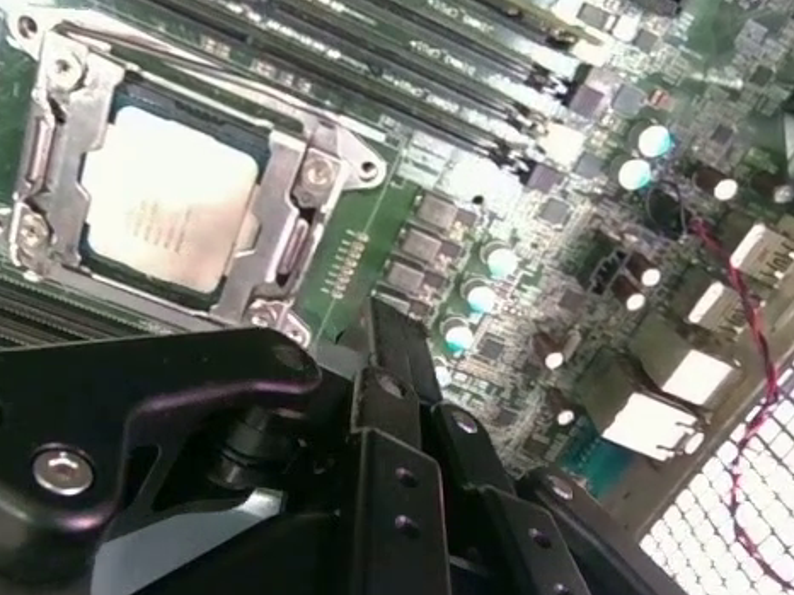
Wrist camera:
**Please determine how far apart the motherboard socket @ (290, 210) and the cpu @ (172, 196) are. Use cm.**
3.3

